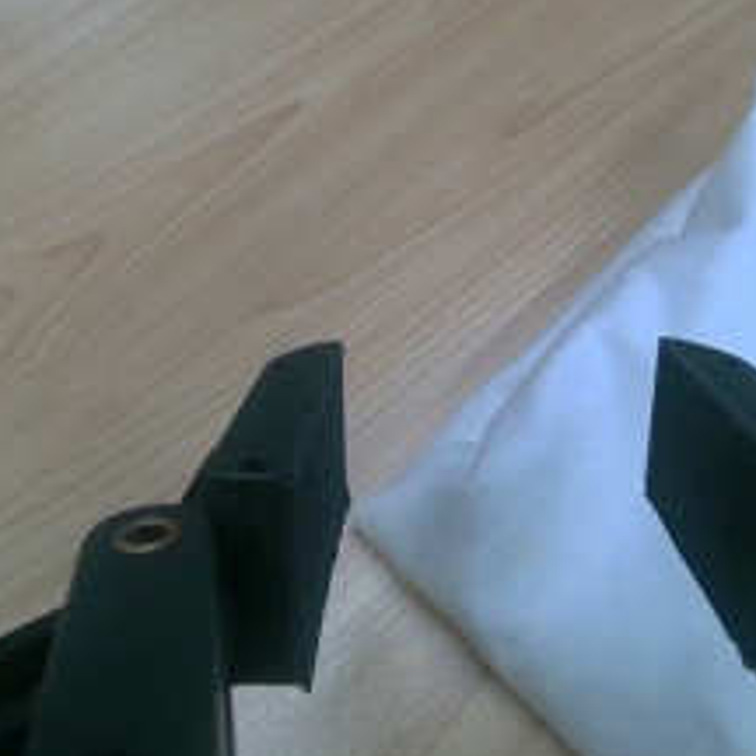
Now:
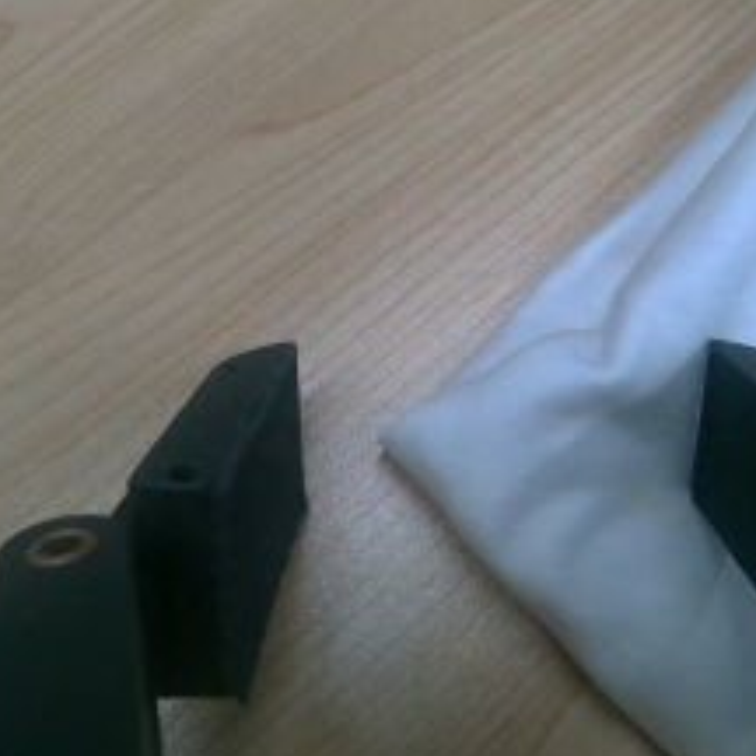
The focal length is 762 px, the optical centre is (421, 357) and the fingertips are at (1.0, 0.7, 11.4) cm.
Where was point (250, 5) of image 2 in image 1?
[265, 217]
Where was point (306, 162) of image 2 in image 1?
[303, 328]
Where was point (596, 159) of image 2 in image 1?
[504, 320]
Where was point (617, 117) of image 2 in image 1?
[520, 289]
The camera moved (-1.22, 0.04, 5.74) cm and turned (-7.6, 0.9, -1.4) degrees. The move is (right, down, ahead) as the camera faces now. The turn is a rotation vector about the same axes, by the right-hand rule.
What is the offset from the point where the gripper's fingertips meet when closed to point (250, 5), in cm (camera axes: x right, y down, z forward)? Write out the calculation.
Same point in image 1: (265, 217)
Lens distortion: small
With the camera's turn undone = (265, 217) rotated by (7.6, -0.9, 1.4) degrees = (252, 104)
Parallax in y = 104 - 5 = 99 px
Pixels from centre = 104 - 357 = -253 px
Depth = (focal length * move down - pixels from centre * move ahead) / parallax = (762 * 0.04 - (-253) * 5.74) / 99 = (30.48 - (-1452.22)) / 99 = 1482.7 / 99 = 15.0 cm
Right of the camera = (x - centre x) * depth / focal length = (250 - 421) * 15.0 / 762 = -3.4 cm
Down from the camera = (y - centre y) * depth / focal length = (5 - 357) * 15.0 / 762 = -6.9 cm
From the fingertips = (right, down, depth) - fingertips = (-3.4, -6.9, 15.0) - (1.0, 0.7, 11.4) = (-4.4, -7.6, 3.6) cm
Is that point where the fingertips would close? no
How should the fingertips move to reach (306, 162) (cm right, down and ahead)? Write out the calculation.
Same point in image 1: (303, 328)
Lens distortion: small
With the camera's turn undone = (303, 328) rotated by (7.6, -0.9, 1.4) degrees = (291, 222)
Parallax in y = 222 - 162 = 60 px
Pixels from centre = 222 - 357 = -135 px
Depth = (focal length * move down - pixels from centre * move ahead) / parallax = (762 * 0.04 - (-135) * 5.74) / 60 = (30.48 - (-774.9)) / 60 = 805.38 / 60 = 13.4 cm
Right of the camera = (x - centre x) * depth / focal length = (306 - 421) * 13.4 / 762 = -2.0 cm
Down from the camera = (y - centre y) * depth / focal length = (162 - 357) * 13.4 / 762 = -3.4 cm
From the fingertips = (right, down, depth) - fingertips = (-2.0, -3.4, 13.4) - (1.0, 0.7, 11.4) = (-3.0, -4.1, 2.0) cm
Is that point where the fingertips would close? no
